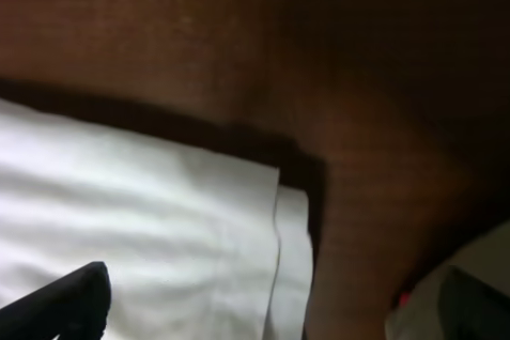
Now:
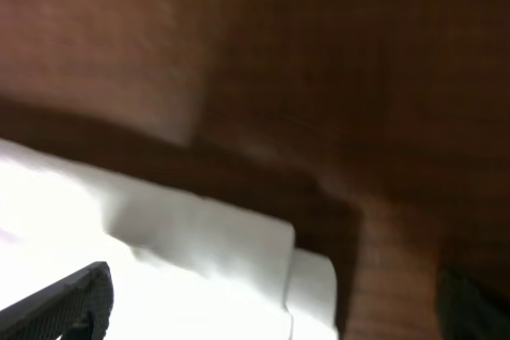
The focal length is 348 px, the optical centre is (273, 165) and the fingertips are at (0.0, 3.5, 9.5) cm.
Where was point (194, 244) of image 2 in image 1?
[210, 185]
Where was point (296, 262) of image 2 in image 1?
[282, 195]
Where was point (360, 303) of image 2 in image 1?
[328, 230]
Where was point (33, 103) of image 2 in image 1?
[84, 90]
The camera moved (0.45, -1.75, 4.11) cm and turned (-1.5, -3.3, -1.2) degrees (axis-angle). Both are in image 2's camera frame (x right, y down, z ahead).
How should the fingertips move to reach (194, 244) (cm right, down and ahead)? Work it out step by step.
Same point in image 1: (210, 185)
Lens distortion: small
With the camera's turn undone = (210, 185) rotated by (1.5, 3.3, 1.2) degrees = (230, 175)
Shift in y = 175 - 244 = -69 px
Pixels from centre = 175 - 165 = 10 px
Depth = (focal length · move down - pixels from centre · move ahead) / shift = (348 · (-1.75) - 10 · 4.11) / (-69) = (-609 - 41.1) / (-69) = -650.1 / (-69) = 9.4 cm
Right of the camera = (x - centre x) · depth / focal length = (194 - 273) · 9.4 / 348 = -2.1 cm
Down from the camera = (y - centre y) · depth / focal length = (244 - 165) · 9.4 / 348 = 2.1 cm
From the fingertips = (right, down, depth) - fingertips = (-2.1, 2.1, 9.4) - (0.0, 3.5, 9.5) = (-2.1, -1.4, -0.1) cm
Between the fingers? maybe
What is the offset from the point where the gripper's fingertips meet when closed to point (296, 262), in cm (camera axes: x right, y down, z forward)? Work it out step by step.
Same point in image 1: (282, 195)
Lens distortion: small
With the camera's turn undone = (282, 195) rotated by (1.5, 3.3, 1.2) degrees = (302, 186)
Shift in y = 186 - 262 = -76 px
Pixels from centre = 186 - 165 = 21 px
Depth = (focal length · move down - pixels from centre · move ahead) / shift = (348 · (-1.75) - 21 · 4.11) / (-76) = (-609 - 86.31) / (-76) = -695.31 / (-76) = 9.1 cm
Right of the camera = (x - centre x) · depth / focal length = (296 - 273) · 9.1 / 348 = 0.6 cm
Down from the camera = (y - centre y) · depth / focal length = (262 - 165) · 9.1 / 348 = 2.5 cm
From the fingertips = (right, down, depth) - fingertips = (0.6, 2.5, 9.1) - (0.0, 3.5, 9.5) = (0.6, -1.0, -0.4) cm
Between the fingers? yes
